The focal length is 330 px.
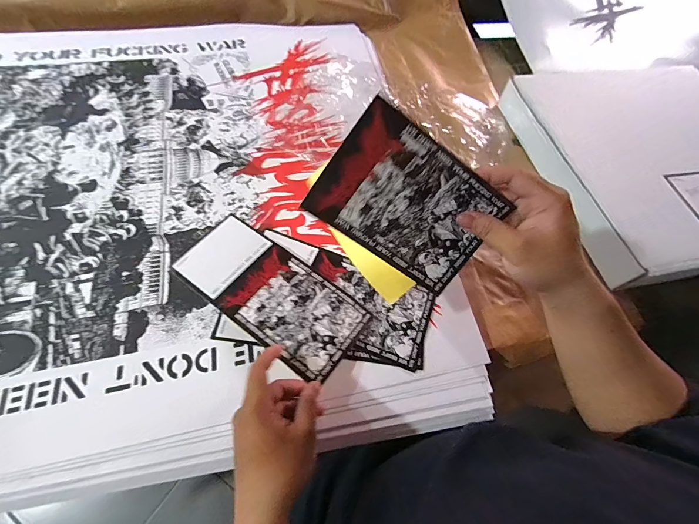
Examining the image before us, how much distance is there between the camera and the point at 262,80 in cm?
54.3

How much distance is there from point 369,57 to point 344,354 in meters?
0.553

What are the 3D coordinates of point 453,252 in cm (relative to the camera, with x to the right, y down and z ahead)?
(9.1, -0.8, 28.7)

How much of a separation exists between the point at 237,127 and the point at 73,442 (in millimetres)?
417

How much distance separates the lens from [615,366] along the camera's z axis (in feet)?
0.921

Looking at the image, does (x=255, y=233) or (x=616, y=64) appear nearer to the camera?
(x=255, y=233)

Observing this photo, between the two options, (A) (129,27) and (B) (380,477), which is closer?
(B) (380,477)

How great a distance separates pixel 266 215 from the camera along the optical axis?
0.418 metres

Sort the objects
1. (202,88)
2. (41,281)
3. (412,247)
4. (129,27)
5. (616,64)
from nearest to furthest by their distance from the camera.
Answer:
(412,247) → (41,281) → (202,88) → (129,27) → (616,64)

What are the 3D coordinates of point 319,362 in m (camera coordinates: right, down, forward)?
(-0.030, 0.099, 0.322)

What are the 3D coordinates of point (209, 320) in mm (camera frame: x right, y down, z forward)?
(-151, 63, 351)

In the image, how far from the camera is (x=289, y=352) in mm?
325

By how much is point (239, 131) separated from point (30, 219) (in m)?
0.276

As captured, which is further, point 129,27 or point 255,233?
point 129,27

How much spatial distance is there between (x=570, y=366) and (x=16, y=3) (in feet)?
3.200

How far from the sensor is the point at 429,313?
1.216 ft

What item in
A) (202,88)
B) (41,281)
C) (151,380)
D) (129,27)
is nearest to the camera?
(151,380)

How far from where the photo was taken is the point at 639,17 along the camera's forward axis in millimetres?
942

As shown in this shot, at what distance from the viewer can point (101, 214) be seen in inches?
15.80

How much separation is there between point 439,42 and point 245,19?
1.251 ft

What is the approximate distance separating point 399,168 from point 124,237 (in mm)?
339

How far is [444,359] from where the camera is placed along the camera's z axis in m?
0.352

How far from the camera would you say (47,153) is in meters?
0.440
